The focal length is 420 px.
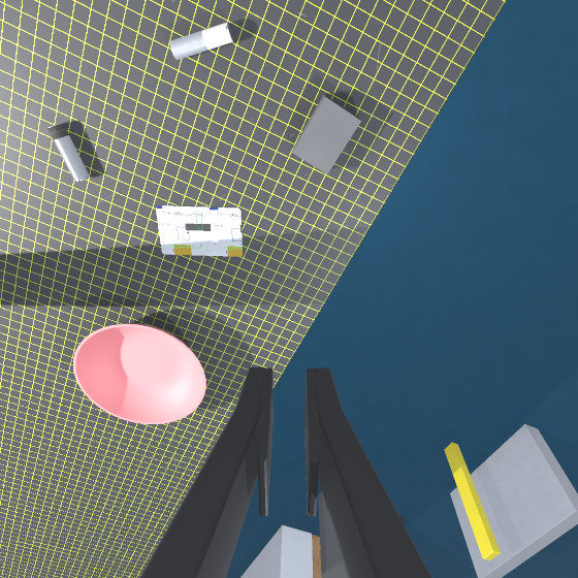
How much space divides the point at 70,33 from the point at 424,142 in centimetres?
112.4

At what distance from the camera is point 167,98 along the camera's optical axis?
37.3 centimetres

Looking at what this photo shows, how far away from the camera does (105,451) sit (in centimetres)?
61.3

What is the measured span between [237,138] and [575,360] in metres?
1.809

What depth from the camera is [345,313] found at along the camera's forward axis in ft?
5.226

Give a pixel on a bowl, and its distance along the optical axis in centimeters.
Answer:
[139,374], 53.1 centimeters

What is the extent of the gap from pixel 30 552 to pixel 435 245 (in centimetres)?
134.1

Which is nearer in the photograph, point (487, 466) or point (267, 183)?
point (267, 183)

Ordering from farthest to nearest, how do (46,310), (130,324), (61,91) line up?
(46,310) → (130,324) → (61,91)

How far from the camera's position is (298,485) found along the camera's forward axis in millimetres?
2122

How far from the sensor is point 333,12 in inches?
13.30

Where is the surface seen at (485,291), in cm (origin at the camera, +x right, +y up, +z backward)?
(71.6, -0.9, -153.1)

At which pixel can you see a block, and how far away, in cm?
(325, 134), 36.7 cm

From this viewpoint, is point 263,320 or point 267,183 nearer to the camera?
point 267,183

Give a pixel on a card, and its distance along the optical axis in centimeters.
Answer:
[200,230], 43.4 centimeters

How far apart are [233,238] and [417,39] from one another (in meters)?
0.242

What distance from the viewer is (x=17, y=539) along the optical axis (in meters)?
0.736

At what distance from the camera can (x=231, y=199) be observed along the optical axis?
1.371ft

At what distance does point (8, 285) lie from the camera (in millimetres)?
474

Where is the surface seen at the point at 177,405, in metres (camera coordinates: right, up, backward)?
(-0.142, -0.147, -0.533)

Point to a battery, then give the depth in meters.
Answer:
[201,41], 0.338 meters
